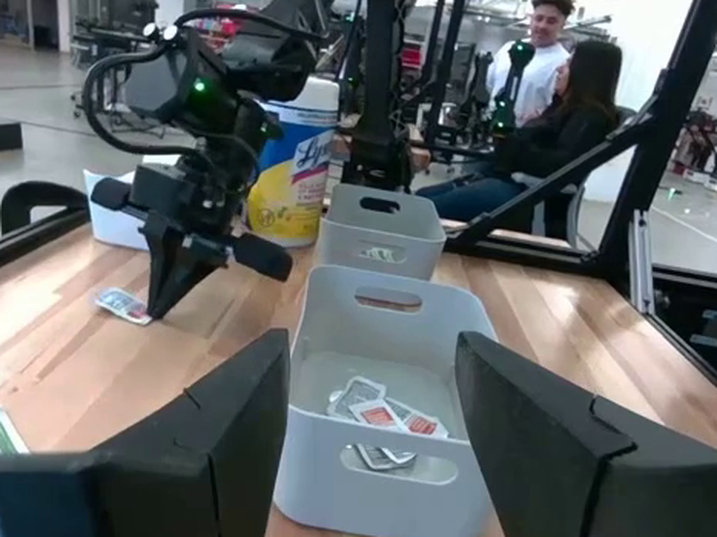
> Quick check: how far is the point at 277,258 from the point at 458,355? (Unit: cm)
Roughly 35cm in a straight line.
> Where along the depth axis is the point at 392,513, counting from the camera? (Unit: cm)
About 26cm from the camera.
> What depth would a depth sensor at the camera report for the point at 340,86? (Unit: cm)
The depth is 63cm.
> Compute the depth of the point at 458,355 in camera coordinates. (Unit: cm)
The depth is 11cm.
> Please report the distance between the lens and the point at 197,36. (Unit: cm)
Estimated at 39cm.
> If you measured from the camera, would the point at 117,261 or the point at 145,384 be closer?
I'd say the point at 145,384.
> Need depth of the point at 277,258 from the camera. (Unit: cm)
About 45cm.
